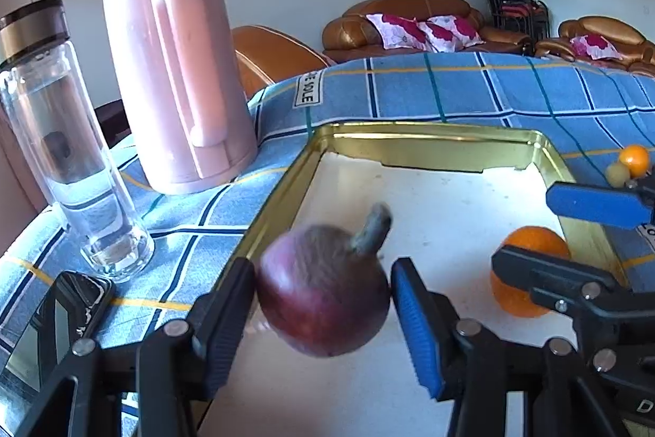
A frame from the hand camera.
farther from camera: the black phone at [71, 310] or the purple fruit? the black phone
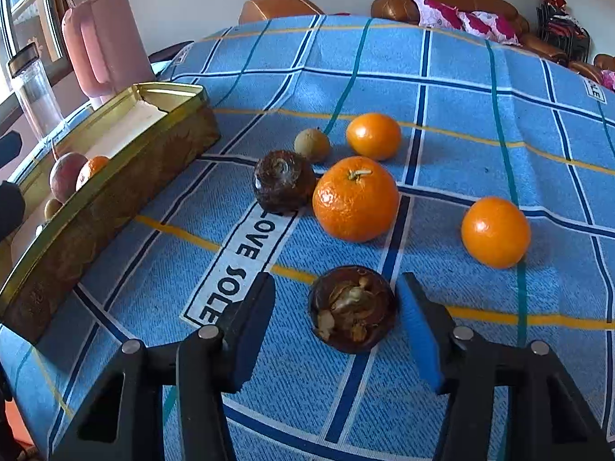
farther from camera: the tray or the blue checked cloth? the blue checked cloth
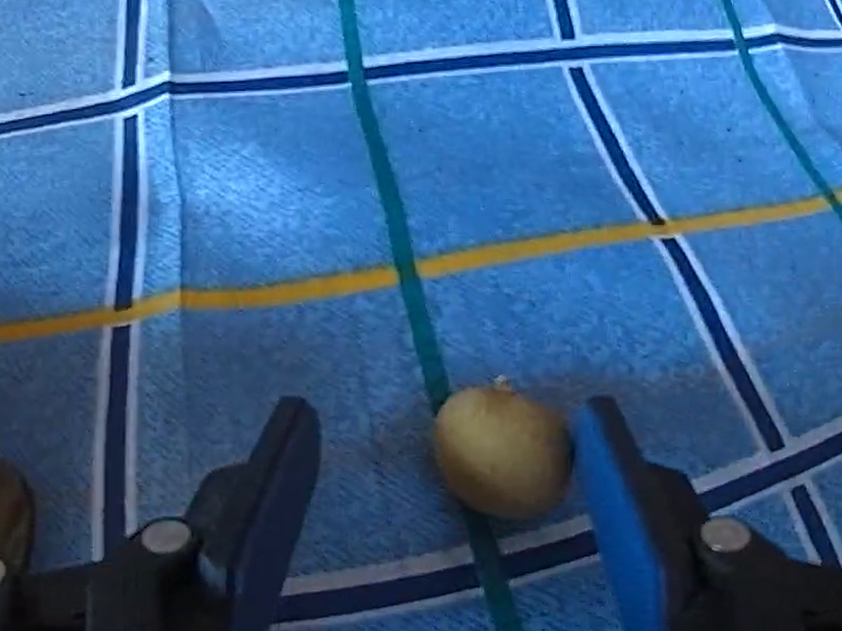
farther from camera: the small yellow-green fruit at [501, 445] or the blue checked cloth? the blue checked cloth
